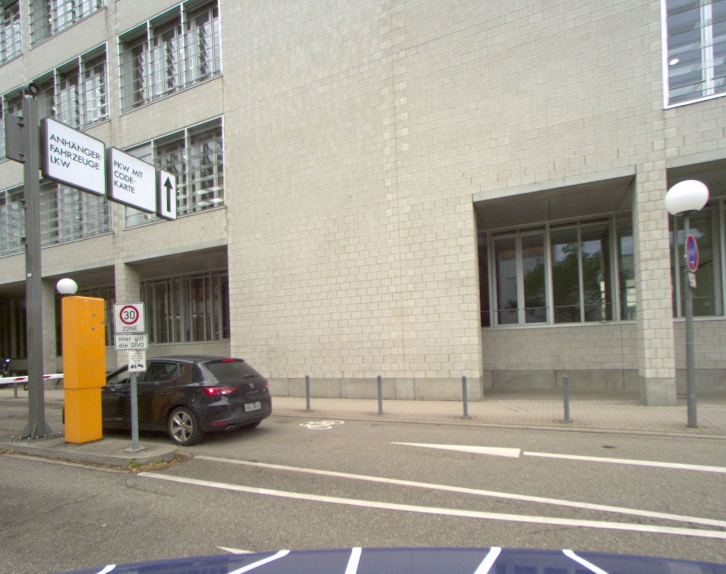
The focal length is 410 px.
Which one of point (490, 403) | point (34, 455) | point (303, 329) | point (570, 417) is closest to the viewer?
point (34, 455)

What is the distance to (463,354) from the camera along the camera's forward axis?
32.0ft

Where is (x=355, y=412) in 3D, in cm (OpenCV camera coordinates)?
(-20, 302, 959)

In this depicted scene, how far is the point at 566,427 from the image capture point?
705 cm

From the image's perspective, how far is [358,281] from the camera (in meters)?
11.1

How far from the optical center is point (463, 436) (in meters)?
7.33

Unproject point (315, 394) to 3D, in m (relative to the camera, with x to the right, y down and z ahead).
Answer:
(-1.34, 3.01, 11.24)

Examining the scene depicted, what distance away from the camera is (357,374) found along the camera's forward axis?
10801 millimetres

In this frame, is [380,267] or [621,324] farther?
[621,324]

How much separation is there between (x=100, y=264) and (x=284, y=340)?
8.72m

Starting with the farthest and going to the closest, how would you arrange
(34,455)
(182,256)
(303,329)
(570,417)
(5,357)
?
1. (5,357)
2. (182,256)
3. (303,329)
4. (570,417)
5. (34,455)

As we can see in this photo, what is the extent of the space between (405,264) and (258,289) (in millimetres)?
4604

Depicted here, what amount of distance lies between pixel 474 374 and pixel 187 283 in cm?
1350

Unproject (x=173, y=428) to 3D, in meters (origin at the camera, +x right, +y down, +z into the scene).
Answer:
(-2.95, 2.19, 6.10)

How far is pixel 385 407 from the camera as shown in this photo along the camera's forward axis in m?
10.4

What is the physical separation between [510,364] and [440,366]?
2.95m

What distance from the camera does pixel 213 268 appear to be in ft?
53.8

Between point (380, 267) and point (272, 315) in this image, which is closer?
point (380, 267)

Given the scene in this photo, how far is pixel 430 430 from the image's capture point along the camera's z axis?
7914 mm

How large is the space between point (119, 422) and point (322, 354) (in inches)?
223

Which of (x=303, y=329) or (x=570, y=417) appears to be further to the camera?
(x=303, y=329)

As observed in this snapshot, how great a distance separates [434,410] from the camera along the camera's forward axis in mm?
9839

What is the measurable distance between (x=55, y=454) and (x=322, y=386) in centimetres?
638
